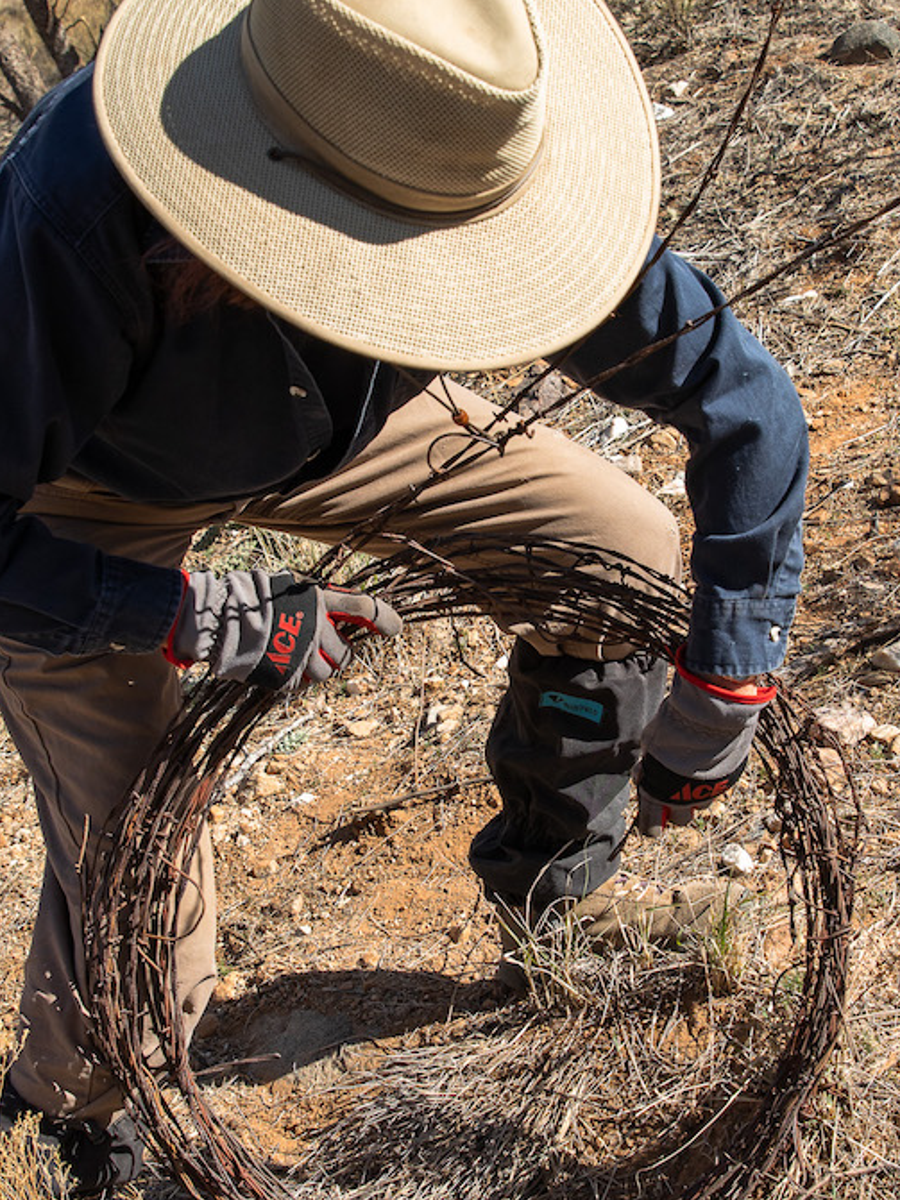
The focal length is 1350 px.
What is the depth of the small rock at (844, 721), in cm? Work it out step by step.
Edge pixels: (826, 705), (864, 738)
Actual size ≈ 10.3 cm
Size in the image = √((864 − 826)² + (738 − 705)²) = 50 px
Distance from the camera = focal length × actual size / size in the image = 1350 × 10.3 / 50 = 278.1 cm
